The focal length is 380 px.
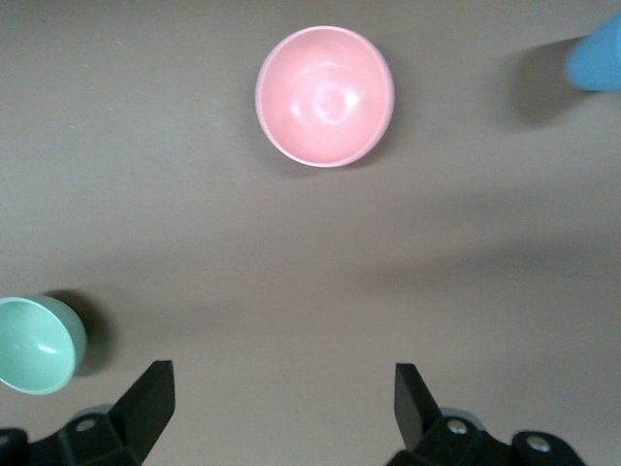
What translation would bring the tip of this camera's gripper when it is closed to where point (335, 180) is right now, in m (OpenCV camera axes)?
(0.037, -0.124, 0.281)

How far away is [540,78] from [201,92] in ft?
1.240

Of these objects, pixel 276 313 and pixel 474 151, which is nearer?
pixel 474 151

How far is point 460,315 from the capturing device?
18.22 inches

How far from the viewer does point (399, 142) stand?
1.406ft

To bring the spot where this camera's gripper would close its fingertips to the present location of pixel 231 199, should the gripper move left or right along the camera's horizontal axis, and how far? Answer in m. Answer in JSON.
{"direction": "left", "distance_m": 0.090}

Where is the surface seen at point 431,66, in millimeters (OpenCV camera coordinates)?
(129, -184, 408)

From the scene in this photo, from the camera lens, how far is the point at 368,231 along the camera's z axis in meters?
0.454

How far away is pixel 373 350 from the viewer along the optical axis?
1.592 feet

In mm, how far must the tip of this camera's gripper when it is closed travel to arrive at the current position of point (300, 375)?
365

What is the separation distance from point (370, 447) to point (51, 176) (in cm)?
56.0

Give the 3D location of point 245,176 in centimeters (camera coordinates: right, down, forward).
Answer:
(-8.2, -7.1, 45.6)

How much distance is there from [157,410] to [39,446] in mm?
37

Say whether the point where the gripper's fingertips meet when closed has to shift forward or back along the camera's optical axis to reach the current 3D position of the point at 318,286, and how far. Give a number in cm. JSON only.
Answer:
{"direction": "forward", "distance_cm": 31.1}

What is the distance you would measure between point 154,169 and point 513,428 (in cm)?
57.0

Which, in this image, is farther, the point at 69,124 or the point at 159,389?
the point at 69,124

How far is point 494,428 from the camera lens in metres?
0.490

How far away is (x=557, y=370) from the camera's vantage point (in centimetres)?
46.4

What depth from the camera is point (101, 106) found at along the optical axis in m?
0.457

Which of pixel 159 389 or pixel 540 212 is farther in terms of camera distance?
pixel 540 212

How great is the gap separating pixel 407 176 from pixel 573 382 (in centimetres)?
33.5

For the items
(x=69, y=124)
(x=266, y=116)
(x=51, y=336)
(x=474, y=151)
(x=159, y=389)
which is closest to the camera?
(x=159, y=389)

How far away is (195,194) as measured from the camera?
1.534ft

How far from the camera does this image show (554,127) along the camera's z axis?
40.7cm

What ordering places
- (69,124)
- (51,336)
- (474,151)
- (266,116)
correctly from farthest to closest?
(51,336) → (69,124) → (474,151) → (266,116)

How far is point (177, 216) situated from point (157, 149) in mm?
87

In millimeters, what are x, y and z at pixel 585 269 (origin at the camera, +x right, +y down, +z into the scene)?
(319, 41, 435)
